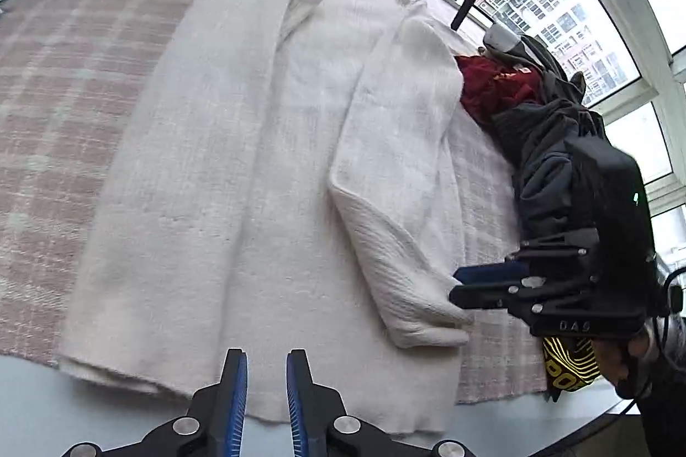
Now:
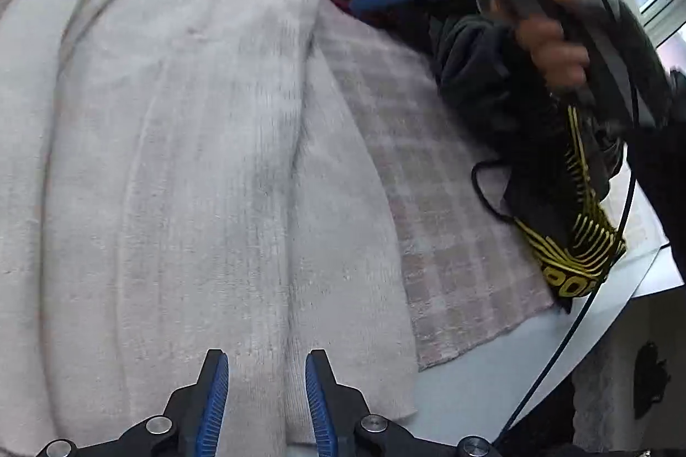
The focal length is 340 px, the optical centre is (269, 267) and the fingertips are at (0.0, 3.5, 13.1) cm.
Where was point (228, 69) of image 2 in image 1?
[391, 138]
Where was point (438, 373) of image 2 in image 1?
[463, 410]
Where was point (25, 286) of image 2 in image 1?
[228, 254]
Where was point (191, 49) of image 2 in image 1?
[365, 107]
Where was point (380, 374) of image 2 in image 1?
[428, 399]
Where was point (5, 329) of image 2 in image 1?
[203, 284]
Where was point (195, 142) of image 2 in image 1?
[366, 192]
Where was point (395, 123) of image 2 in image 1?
[481, 219]
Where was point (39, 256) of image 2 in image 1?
[239, 233]
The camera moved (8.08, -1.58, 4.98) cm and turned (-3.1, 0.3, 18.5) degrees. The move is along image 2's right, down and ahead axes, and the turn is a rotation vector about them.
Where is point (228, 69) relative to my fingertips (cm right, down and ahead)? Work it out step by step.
Match in image 1: (391, 138)
Lens distortion: too large to triangulate
Depth ≈ 18.3 cm
Right of the camera ≈ -2.5 cm
Down from the camera ≈ -12.2 cm
From the fingertips = (right, down, depth) − fingertips = (-2.5, -12.2, 18.3) − (0.0, 3.5, 13.1) = (-2.5, -15.7, 5.2) cm
Would the fingertips close on that exact spot? no
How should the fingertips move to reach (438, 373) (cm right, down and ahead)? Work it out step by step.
Match in image 1: (463, 410)
Lens distortion: too large to triangulate
Depth ≈ 18.3 cm
Right of the camera ≈ 10.4 cm
Down from the camera ≈ 6.5 cm
From the fingertips = (right, down, depth) − fingertips = (10.4, 6.5, 18.3) − (0.0, 3.5, 13.1) = (10.4, 3.0, 5.2) cm
Would the fingertips close on that exact spot? no
